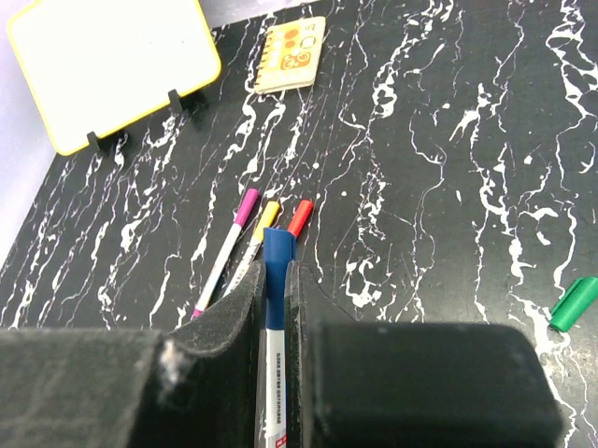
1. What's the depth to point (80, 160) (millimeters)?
The camera is 582mm from point (80, 160).
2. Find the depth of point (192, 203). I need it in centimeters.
The camera is 43.5cm from point (192, 203).
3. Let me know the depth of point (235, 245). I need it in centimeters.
Around 38.4cm.
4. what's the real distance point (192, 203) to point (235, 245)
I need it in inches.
Looks like 3.7in.
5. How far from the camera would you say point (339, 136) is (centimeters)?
Roughly 38.2cm.
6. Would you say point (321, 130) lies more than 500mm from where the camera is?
Nope
